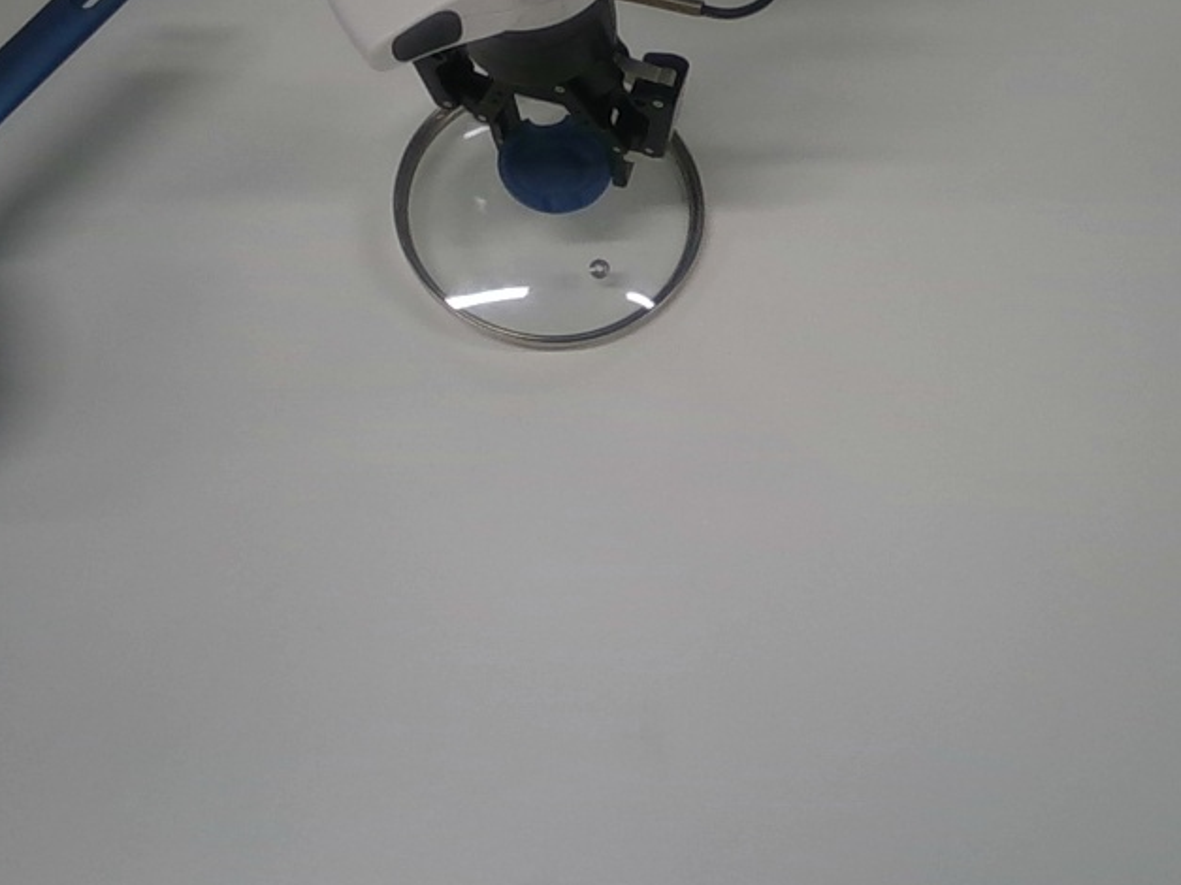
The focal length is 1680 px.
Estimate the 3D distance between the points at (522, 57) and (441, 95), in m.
0.115
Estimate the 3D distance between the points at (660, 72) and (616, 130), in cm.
5.2
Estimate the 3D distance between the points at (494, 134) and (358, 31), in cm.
18.7
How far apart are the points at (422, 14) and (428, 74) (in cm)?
15.0
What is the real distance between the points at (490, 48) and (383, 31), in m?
0.070
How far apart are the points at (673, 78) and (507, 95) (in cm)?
8.6
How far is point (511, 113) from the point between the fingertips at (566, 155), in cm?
3.8
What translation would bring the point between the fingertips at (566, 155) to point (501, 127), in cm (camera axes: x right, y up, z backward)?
-3.1, 1.2, 2.4
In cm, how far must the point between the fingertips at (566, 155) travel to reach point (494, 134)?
4.3
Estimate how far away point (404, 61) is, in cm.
71.5
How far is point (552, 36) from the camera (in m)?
0.747
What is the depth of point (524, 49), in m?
0.752
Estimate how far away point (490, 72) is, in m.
0.778
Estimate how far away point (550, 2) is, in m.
0.715
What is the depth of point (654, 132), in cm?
83.6
